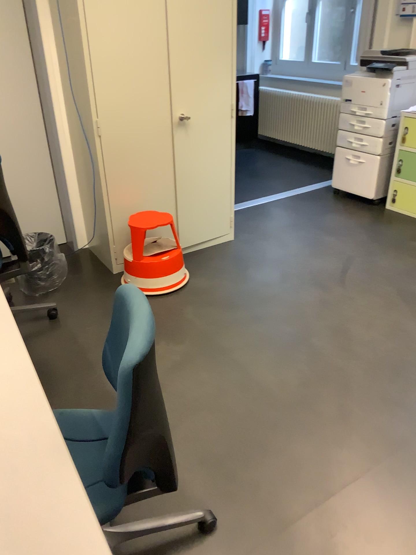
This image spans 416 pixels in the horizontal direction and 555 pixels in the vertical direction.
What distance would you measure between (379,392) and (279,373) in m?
0.45

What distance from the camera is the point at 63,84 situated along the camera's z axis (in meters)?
2.68

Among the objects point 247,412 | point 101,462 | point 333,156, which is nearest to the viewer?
point 101,462

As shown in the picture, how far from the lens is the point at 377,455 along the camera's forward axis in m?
1.76

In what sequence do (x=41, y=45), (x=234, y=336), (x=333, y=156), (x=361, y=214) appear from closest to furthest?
(x=234, y=336) < (x=41, y=45) < (x=361, y=214) < (x=333, y=156)

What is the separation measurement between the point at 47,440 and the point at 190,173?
2424 mm

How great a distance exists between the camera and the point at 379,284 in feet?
9.54

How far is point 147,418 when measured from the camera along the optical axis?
1.14m

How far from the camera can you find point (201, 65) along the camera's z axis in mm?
2857

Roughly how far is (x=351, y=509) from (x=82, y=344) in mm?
1478

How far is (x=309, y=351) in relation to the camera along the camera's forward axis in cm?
233

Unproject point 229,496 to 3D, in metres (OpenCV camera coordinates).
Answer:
(0.08, 0.79, 1.61)

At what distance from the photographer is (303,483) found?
1.65 m

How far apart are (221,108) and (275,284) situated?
1222 mm

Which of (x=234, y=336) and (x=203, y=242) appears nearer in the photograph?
(x=234, y=336)

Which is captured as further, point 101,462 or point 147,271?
point 147,271

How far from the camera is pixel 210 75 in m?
2.92

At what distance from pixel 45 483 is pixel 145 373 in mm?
312

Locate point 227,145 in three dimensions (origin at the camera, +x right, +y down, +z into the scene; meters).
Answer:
(0.14, -0.89, 3.24)

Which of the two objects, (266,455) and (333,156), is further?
(333,156)

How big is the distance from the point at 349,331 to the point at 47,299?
1752mm

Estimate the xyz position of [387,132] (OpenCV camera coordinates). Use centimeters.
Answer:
(152, -117, 388)

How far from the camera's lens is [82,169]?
118 inches
